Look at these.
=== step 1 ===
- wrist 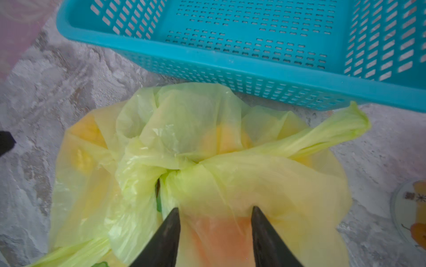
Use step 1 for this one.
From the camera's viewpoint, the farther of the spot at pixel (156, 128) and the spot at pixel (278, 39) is the spot at pixel (278, 39).
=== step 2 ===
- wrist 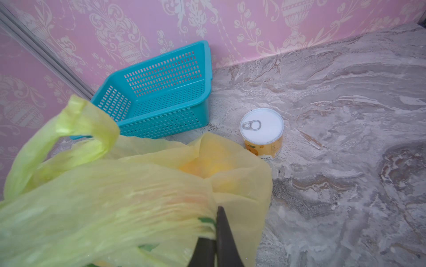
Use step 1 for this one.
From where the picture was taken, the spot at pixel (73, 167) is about 15 cm away.
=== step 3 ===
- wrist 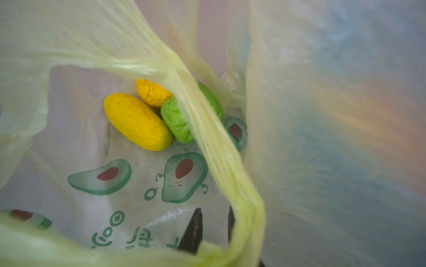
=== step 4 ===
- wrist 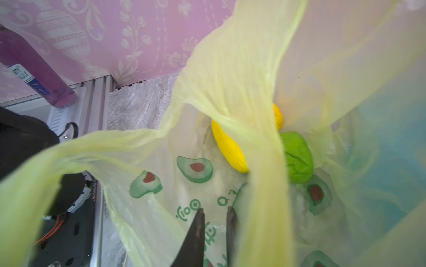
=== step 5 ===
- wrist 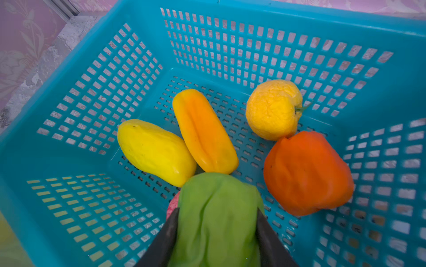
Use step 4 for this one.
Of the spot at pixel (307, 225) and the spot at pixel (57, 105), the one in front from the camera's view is the spot at pixel (307, 225).
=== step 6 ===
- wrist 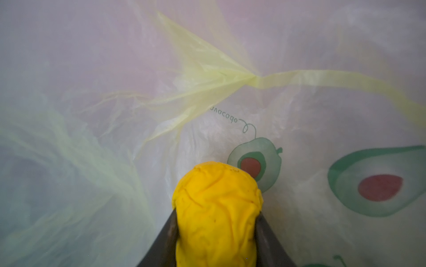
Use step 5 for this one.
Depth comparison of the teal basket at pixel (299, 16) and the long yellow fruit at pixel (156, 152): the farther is the long yellow fruit.
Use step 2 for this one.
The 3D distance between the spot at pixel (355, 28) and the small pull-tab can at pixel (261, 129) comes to 45 cm.
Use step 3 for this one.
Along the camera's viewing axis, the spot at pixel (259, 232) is 8 cm out.
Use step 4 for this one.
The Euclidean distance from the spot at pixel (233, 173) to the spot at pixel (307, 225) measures 12 cm.
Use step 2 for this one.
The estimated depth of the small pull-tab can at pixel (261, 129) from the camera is 26 cm.
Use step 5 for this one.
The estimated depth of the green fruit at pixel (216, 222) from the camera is 8 cm.
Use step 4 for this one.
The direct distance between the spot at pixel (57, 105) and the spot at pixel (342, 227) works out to 59 cm.
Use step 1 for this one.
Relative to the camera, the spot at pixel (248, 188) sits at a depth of 10 cm.
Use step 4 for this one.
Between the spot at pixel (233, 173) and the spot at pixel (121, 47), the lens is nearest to the spot at pixel (233, 173).
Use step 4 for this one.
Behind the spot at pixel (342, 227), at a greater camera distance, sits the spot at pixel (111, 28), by 16 cm.
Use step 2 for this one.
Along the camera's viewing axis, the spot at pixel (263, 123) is 26 cm out.
